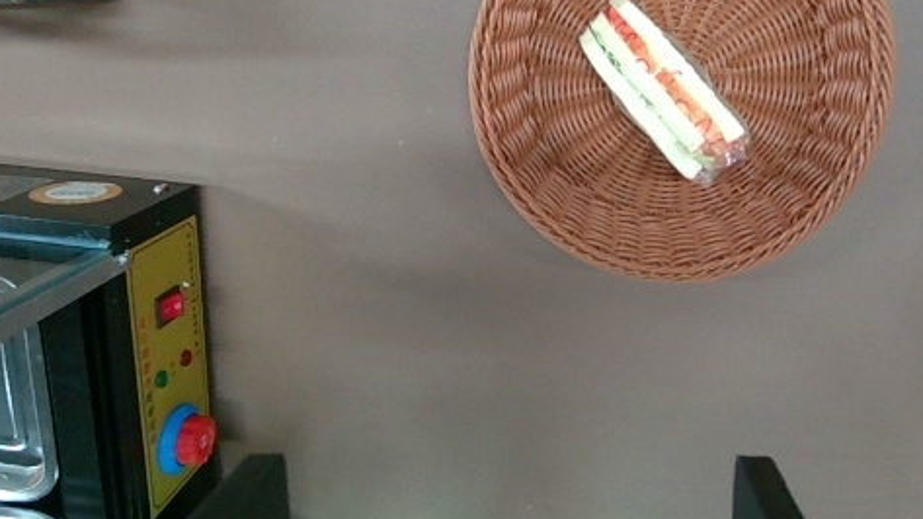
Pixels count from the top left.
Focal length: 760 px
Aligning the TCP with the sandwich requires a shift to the right.
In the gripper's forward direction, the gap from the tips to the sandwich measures 346 mm.
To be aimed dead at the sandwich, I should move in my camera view up.
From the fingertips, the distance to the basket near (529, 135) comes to 433 mm.
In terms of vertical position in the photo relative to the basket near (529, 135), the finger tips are further down.
